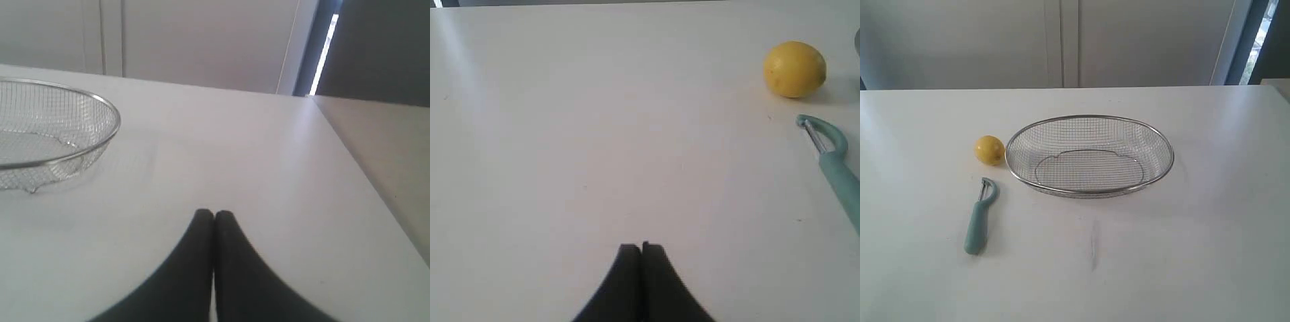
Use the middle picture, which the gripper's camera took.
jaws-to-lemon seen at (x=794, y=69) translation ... Right by 15.8 cm, up by 3.0 cm and forward by 30.2 cm.
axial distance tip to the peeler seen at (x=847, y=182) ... 18.0 cm.
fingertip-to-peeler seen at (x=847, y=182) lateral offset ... Right by 16.4 cm.
